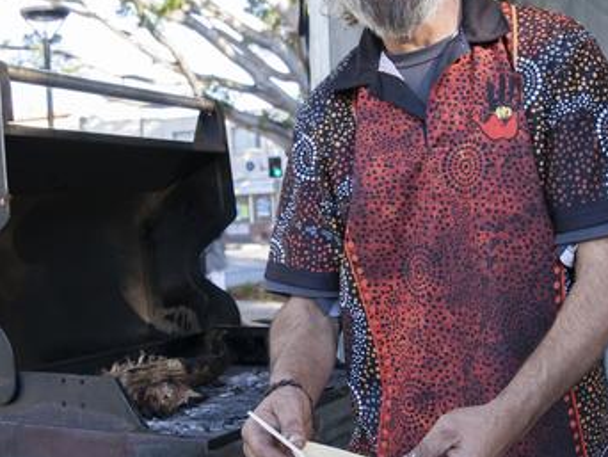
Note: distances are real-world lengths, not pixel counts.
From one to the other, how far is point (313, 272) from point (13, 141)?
1327 mm

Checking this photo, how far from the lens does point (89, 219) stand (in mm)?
3558

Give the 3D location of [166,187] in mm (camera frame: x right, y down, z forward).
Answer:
(-541, -160, 3807)

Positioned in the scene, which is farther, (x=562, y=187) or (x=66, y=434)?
(x=66, y=434)

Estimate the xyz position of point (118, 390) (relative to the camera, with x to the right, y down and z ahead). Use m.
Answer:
(-0.47, 0.41, 2.44)

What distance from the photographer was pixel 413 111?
1720 mm

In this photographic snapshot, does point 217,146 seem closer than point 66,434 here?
No

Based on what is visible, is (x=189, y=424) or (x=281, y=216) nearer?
(x=281, y=216)

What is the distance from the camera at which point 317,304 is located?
1908 millimetres

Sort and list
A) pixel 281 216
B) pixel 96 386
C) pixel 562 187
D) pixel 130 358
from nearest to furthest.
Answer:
pixel 562 187 → pixel 281 216 → pixel 96 386 → pixel 130 358

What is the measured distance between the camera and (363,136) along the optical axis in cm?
176

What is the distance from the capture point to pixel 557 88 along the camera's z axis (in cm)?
163

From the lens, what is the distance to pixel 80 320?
11.3ft

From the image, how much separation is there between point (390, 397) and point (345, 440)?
4.35ft

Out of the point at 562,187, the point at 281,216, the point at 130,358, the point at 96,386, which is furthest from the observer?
the point at 130,358

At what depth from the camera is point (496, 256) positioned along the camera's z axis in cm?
162

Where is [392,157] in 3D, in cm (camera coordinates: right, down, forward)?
(15, -12, 171)

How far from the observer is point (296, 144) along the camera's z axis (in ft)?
6.31

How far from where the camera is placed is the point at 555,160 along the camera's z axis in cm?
161

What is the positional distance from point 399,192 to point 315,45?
2.61 metres

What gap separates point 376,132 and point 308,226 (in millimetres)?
234

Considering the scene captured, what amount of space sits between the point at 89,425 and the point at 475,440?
4.53 feet

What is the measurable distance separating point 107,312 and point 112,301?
2.3 inches
